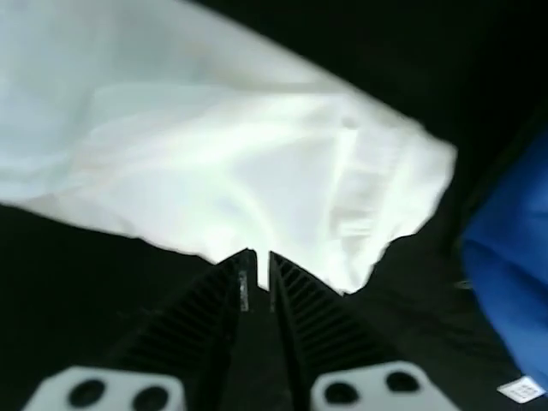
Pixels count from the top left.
* **more distant: the surface at (349, 217) or the surface at (437, 372):** The surface at (437, 372)
* **more distant: the surface at (125, 267) or the surface at (337, 86):** The surface at (125, 267)
* **the white shirt at (215, 163) depth estimate:** 19.0cm
* **the surface at (437, 116) z-depth:** 18.1cm
* **the surface at (336, 165) camera range:** 19.0cm
* **the surface at (221, 139) depth:** 18.5cm
